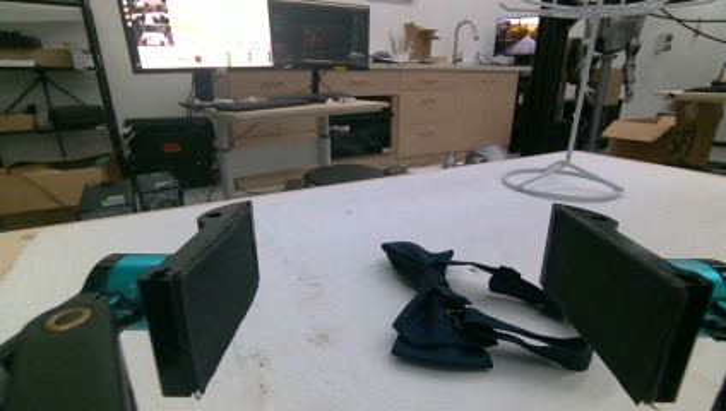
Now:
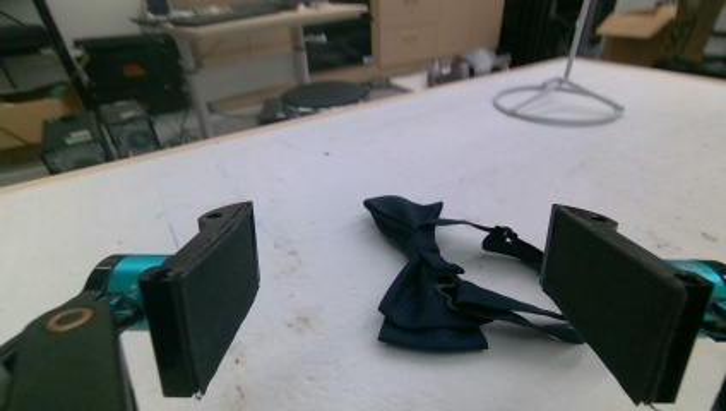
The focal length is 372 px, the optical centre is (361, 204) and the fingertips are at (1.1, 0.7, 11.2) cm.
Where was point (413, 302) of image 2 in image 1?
[424, 326]
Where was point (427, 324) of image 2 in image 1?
[436, 341]
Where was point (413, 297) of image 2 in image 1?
[424, 322]
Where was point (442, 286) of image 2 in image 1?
[451, 311]
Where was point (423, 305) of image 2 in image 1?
[433, 327]
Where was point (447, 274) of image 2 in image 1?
[455, 303]
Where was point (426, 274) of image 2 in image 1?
[436, 301]
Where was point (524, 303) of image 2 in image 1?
[527, 330]
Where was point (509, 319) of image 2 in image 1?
[512, 340]
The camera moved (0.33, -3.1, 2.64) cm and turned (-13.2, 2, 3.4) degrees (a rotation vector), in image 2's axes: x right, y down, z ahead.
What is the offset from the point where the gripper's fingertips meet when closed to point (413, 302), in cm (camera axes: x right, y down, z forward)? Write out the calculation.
Same point in image 1: (424, 326)
Lens distortion: small
With the camera's turn undone = (424, 326) rotated by (13.2, -2, -3.4) degrees = (412, 233)
Disparity in y = 233 − 302 = -69 px
Pixels from centre = 233 − 204 = 29 px
Depth = (focal length × move down − pixels from centre × move ahead) / disparity = (372 × (-3.1) − 29 × 2.64) / (-69) = (-1153.2 − 76.56) / (-69) = -1229.76 / (-69) = 17.8 cm
Right of the camera = (x − centre x) × depth / focal length = (413 − 361) × 17.8 / 372 = 2.5 cm
Down from the camera = (y − centre y) × depth / focal length = (302 − 204) × 17.8 / 372 = 4.7 cm
From the fingertips = (right, down, depth) − fingertips = (2.5, 4.7, 17.8) − (1.1, 0.7, 11.2) = (1.4, 4.0, 6.6) cm
Would the fingertips close on that exact spot? no
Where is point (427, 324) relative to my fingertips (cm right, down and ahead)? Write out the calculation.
Same point in image 1: (436, 341)
Lens distortion: small
With the camera's turn undone = (436, 341) rotated by (13.2, -2, -3.4) degrees = (424, 245)
Disparity in y = 245 − 324 = -79 px
Pixels from centre = 245 − 204 = 41 px
Depth = (focal length × move down − pixels from centre × move ahead) / disparity = (372 × (-3.1) − 41 × 2.64) / (-79) = (-1153.2 − 108.24) / (-79) = -1261.44 / (-79) = 16.0 cm
Right of the camera = (x − centre x) × depth / focal length = (427 − 361) × 16.0 / 372 = 2.8 cm
Down from the camera = (y − centre y) × depth / focal length = (324 − 204) × 16.0 / 372 = 5.2 cm
From the fingertips = (right, down, depth) − fingertips = (2.8, 5.2, 16.0) − (1.1, 0.7, 11.2) = (1.7, 4.5, 4.8) cm
Would the fingertips close on that exact spot? no
